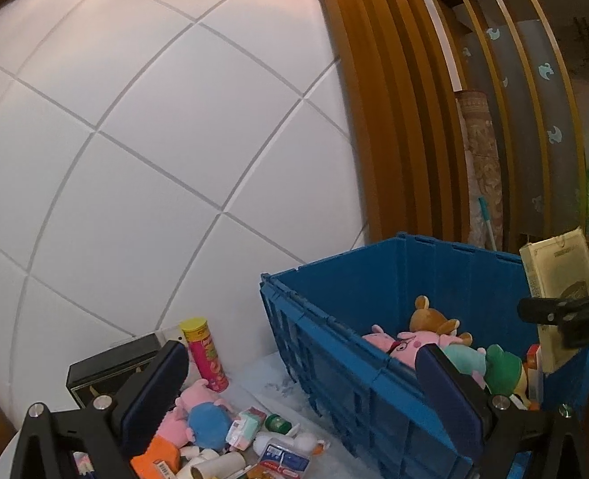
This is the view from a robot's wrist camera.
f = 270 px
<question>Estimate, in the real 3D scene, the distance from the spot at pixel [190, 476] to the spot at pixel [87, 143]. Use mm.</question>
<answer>About 775 mm.</answer>
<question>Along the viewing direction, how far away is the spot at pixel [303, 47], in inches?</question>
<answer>Its depth is about 29.1 in.</answer>
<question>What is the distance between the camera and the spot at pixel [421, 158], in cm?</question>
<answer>Looks like 79.4 cm.</answer>
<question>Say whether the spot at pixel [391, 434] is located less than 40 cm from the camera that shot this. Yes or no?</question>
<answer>Yes</answer>
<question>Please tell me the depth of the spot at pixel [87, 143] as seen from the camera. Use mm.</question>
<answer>Depth: 524 mm.</answer>
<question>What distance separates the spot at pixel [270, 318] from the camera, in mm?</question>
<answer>547 mm, roughly.</answer>
